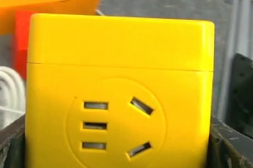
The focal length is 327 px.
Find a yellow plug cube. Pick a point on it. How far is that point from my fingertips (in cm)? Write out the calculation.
Where the fingertips would meet: at (117, 111), depth: about 14.9 cm
Yellow plug cube: at (118, 111), depth: about 10.0 cm
Forward = object depth - fingertip depth = 10.0 - 14.9 = -4.9 cm
Right of the fingertips: about 0.1 cm
Down from the fingertips: about -0.6 cm
Straight-line distance = sqrt(forward^2 + right^2 + down^2) = sqrt((-4.9)^2 + 0.1^2 + (-0.6)^2) = 4.9 cm
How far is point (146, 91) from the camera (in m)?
0.100
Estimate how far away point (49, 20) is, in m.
0.101
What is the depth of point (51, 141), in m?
0.101
